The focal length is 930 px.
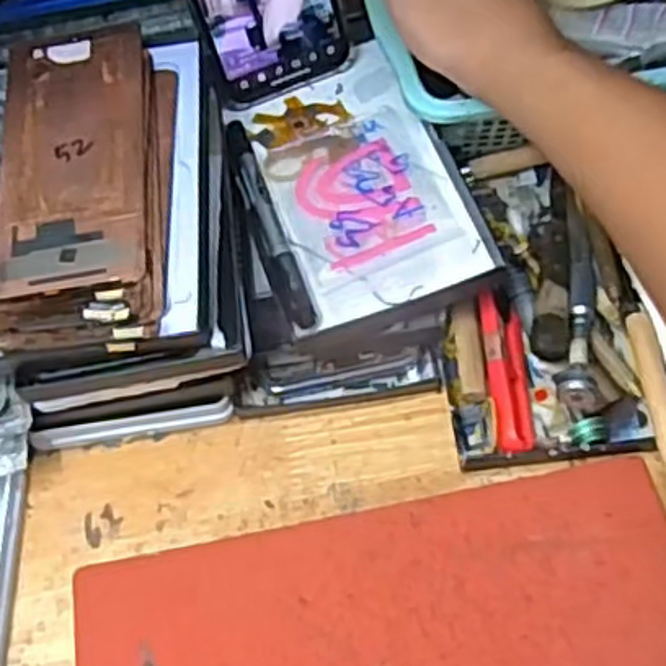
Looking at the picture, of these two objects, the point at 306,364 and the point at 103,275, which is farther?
the point at 306,364

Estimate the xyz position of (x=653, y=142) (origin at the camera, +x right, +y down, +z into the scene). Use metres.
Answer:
(0.118, -0.070, 0.338)

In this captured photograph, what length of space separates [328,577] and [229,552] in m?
0.045

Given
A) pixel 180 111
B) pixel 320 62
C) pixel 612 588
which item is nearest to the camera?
pixel 612 588

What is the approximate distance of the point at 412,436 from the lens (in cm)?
43.7

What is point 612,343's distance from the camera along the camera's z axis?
0.443 m

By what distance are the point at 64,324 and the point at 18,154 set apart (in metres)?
0.109

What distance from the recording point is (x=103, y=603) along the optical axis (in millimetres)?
402

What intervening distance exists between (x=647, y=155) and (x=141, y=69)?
9.48 inches

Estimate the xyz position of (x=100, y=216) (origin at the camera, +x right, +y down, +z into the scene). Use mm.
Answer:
(-102, -52, 405)

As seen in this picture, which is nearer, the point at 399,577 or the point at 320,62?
the point at 399,577

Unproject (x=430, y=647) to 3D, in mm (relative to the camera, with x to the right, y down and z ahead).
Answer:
(39, 125, 385)

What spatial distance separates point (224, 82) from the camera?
1.573 feet

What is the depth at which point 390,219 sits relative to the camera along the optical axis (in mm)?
445

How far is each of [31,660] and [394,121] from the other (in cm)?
30.0

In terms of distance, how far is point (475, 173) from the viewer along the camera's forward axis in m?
0.493

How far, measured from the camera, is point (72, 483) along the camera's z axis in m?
0.437

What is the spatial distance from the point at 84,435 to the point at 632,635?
25.6 cm

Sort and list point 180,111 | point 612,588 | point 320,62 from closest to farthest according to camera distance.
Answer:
1. point 612,588
2. point 180,111
3. point 320,62

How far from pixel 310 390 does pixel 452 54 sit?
0.170m

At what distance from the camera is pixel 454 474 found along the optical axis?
42.8 centimetres

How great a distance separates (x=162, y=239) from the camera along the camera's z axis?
1.325ft
